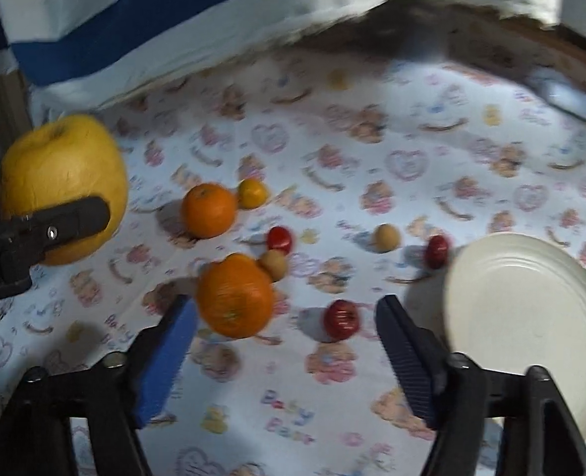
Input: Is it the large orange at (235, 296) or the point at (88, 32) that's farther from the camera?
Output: I'd go with the point at (88, 32).
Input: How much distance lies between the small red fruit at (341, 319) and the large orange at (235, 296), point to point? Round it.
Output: Approximately 3 inches.
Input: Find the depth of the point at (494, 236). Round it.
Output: I'd say 9 inches.
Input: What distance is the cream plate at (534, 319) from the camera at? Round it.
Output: Somewhere near 7 inches.
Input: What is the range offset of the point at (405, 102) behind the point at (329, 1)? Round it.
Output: The point at (405, 102) sits 4 inches further back.
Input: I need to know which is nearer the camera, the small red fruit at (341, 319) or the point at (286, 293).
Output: The small red fruit at (341, 319) is nearer the lens.
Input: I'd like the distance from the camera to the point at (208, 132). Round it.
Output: Roughly 12 inches from the viewpoint.
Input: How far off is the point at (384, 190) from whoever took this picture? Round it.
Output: Its depth is about 11 inches.
